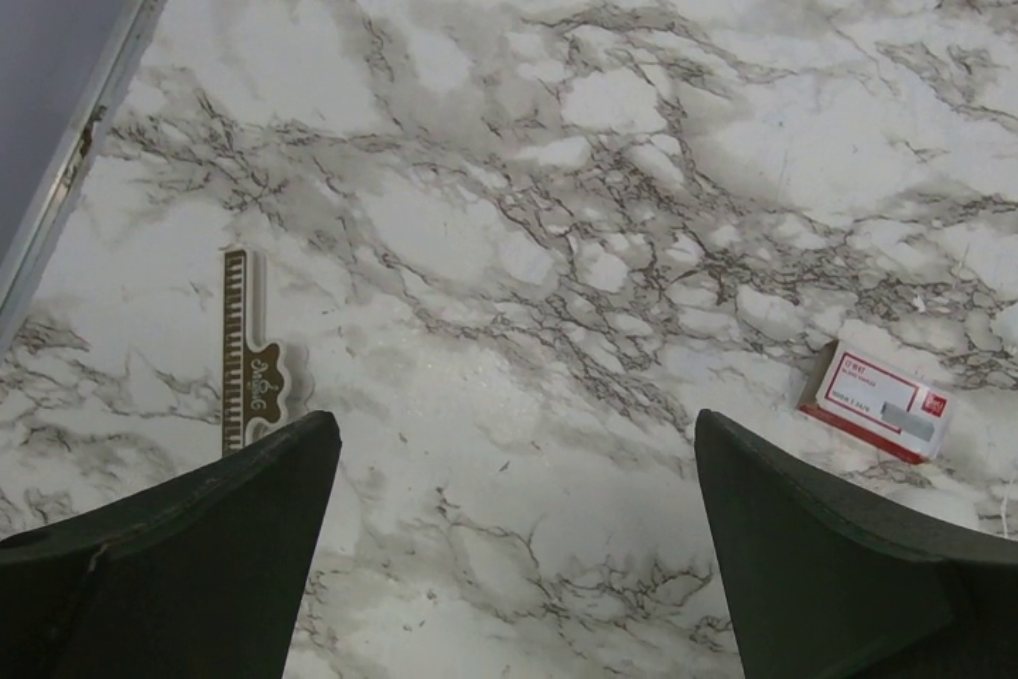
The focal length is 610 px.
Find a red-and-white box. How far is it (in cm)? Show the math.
Location: (866, 396)
Endpoints: (813, 372), (944, 435)
Size in pixels = √((944 − 813)² + (435 − 372)²) = 145 px
True size ≈ 7.2 cm
Distance from the camera = focal length × true size ÷ size in pixels = 610 × 7.2 ÷ 145 = 30.3 cm
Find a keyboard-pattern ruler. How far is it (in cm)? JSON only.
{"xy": [253, 361], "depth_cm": 31.2}
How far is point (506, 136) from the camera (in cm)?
34.2
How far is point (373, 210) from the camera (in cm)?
33.6
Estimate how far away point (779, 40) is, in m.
0.350
